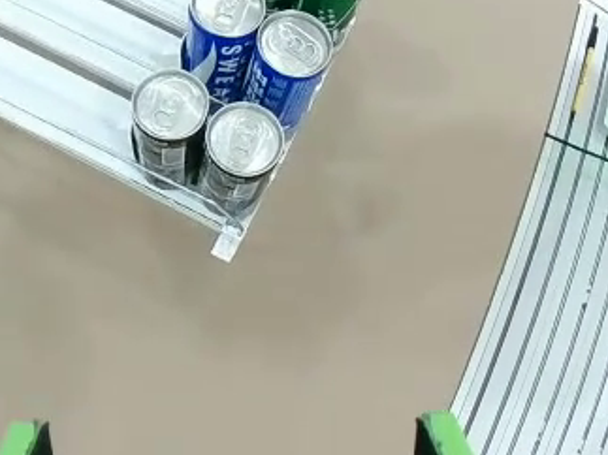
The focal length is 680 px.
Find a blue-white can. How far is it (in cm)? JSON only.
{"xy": [226, 8], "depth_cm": 44.6}
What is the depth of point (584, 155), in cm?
77.3
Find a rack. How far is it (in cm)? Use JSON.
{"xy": [48, 12], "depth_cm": 58.0}
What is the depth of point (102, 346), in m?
0.517
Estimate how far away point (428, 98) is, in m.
0.608
